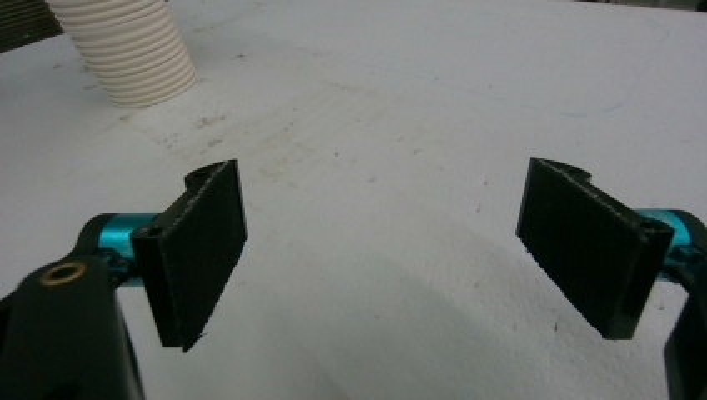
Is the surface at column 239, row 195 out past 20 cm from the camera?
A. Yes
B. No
B. No
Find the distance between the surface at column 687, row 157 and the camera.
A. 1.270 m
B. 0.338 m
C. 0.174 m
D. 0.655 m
C. 0.174 m
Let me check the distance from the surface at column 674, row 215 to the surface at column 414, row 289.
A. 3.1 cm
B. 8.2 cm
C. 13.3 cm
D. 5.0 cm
B. 8.2 cm
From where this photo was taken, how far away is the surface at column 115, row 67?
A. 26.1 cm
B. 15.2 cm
A. 26.1 cm
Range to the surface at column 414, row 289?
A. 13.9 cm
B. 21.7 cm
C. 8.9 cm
A. 13.9 cm
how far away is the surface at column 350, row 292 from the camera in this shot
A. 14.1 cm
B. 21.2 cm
A. 14.1 cm
